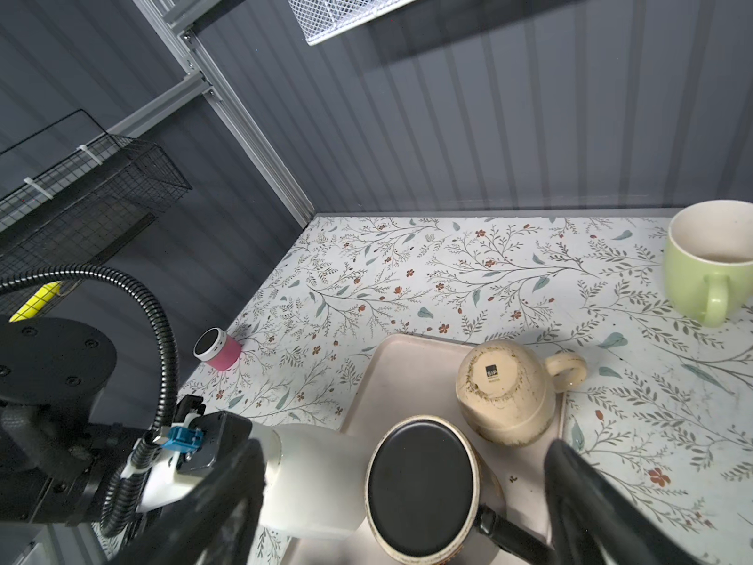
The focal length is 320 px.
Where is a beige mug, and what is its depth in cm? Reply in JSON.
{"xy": [507, 385], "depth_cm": 29.9}
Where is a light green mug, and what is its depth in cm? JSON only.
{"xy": [726, 236], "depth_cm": 33.0}
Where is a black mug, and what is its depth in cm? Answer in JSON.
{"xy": [435, 499], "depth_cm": 24.6}
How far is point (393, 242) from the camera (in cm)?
66.7
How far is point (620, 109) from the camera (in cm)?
40.7
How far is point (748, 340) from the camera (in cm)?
32.5
